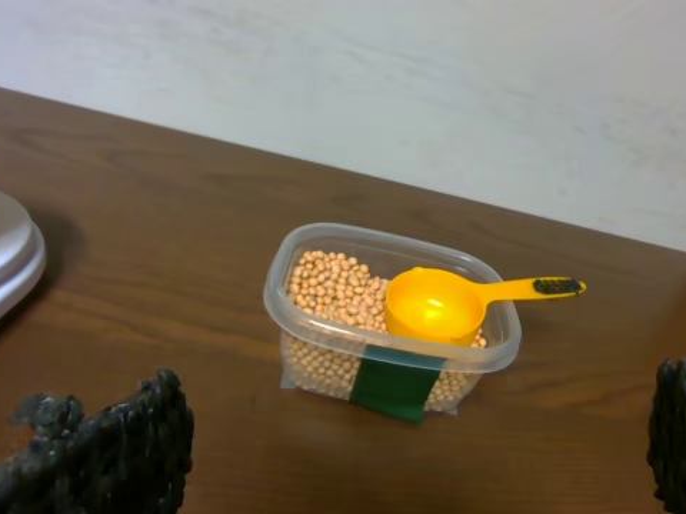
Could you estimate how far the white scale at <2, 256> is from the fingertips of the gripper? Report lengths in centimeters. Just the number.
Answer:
30.7
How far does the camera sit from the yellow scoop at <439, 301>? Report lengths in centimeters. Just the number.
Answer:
30.6
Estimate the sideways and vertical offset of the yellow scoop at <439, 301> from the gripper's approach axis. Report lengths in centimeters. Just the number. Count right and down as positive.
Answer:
[1.7, 8.4]
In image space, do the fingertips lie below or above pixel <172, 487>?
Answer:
above
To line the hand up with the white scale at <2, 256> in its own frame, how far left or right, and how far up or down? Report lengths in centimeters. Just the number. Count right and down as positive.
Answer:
[-24.7, 4.4]
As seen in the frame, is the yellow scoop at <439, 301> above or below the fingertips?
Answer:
above
